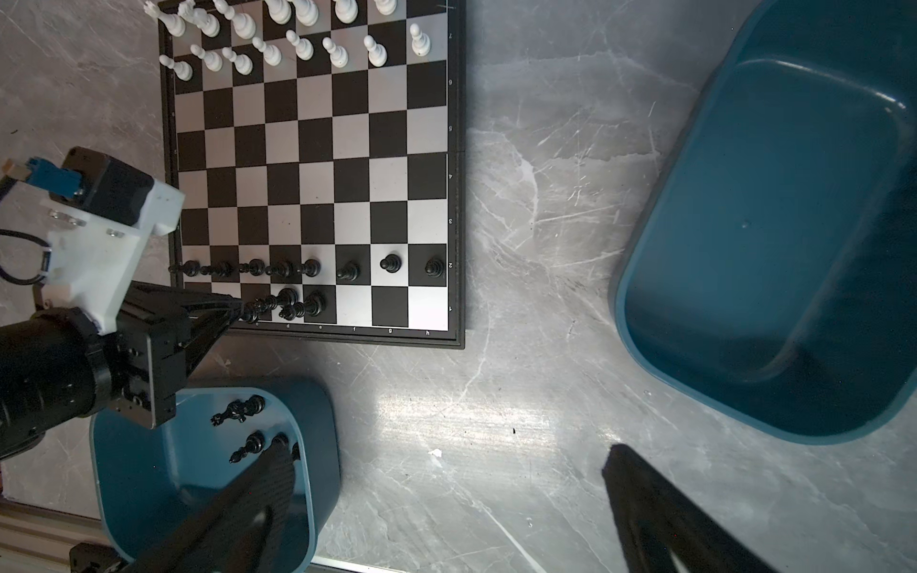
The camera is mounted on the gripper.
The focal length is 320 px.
Q: Is it the board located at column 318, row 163 or the teal tray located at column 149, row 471 that's closer to the gripper fingers?
A: board
